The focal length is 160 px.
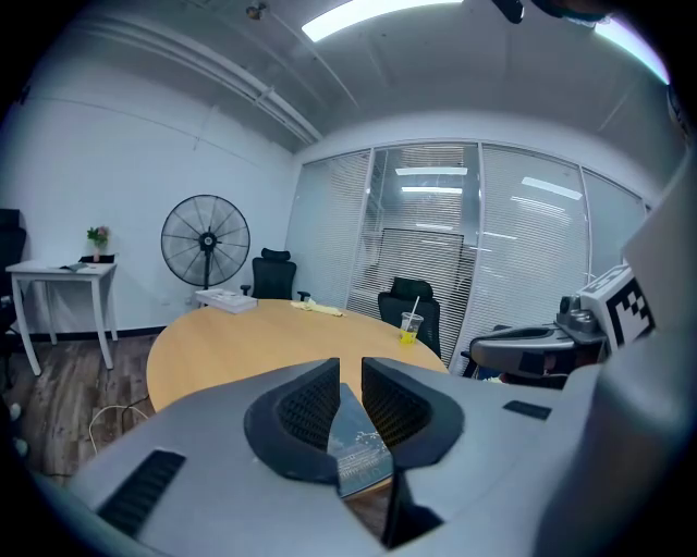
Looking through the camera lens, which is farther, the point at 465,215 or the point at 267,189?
the point at 267,189

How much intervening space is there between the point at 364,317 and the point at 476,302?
933 millimetres

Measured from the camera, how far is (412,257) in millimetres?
1392

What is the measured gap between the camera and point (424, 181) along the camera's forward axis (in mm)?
1336

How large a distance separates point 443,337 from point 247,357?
1.410 meters

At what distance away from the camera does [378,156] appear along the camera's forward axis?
1.552 metres

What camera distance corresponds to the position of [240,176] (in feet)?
5.199

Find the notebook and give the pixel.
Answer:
(361,452)

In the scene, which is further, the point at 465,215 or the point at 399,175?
the point at 399,175

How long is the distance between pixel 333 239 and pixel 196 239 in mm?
1327

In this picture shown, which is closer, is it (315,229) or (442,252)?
(442,252)

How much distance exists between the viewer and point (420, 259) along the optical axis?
135.6 cm

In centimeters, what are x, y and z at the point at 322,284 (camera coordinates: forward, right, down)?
(179.9, -28.2, 8.5)

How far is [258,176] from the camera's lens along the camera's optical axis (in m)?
1.777

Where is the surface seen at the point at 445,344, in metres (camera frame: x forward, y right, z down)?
(1.217, 0.829, 0.575)

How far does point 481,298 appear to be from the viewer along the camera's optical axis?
42.74 inches

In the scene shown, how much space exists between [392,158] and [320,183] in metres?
0.917

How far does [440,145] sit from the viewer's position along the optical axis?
4.041 feet
